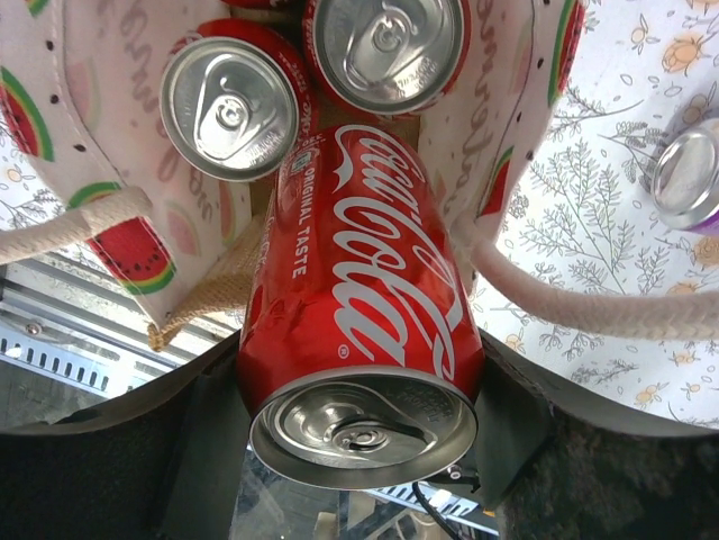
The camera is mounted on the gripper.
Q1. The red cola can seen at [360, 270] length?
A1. Approximately 0.118 m.

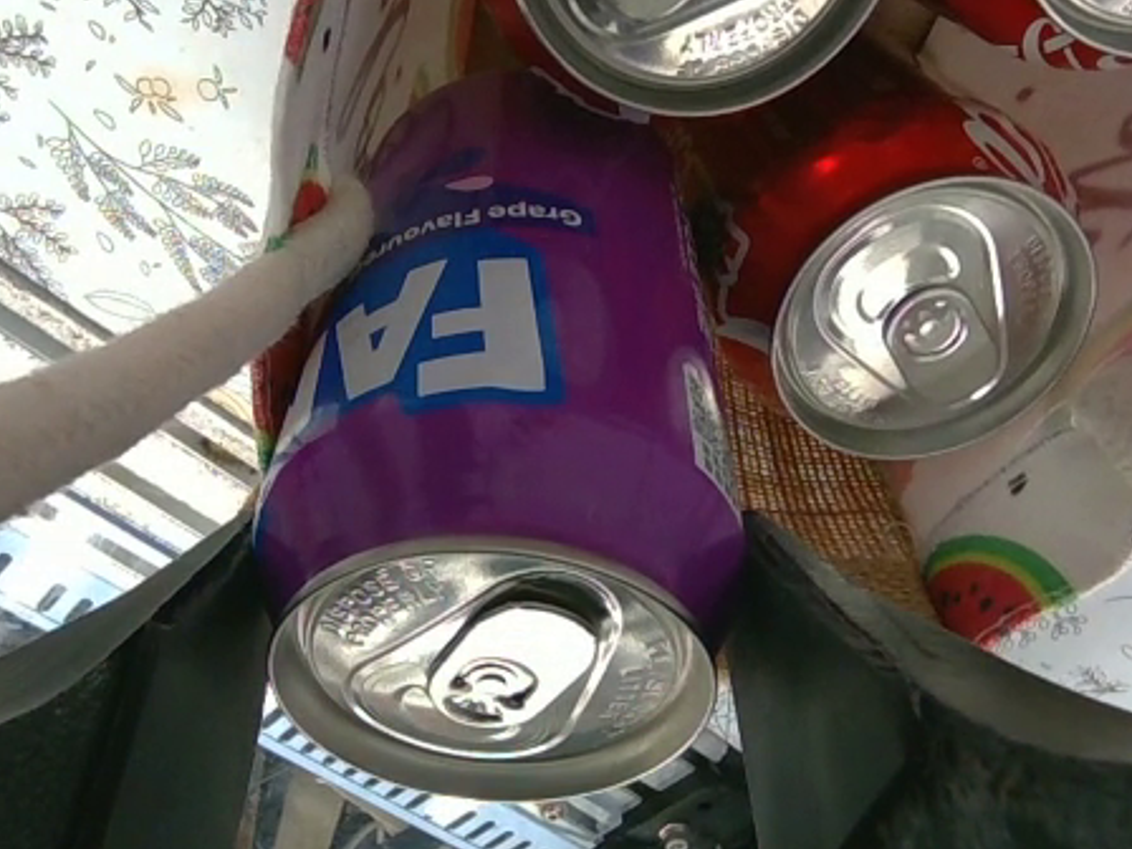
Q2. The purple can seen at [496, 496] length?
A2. Approximately 0.106 m.

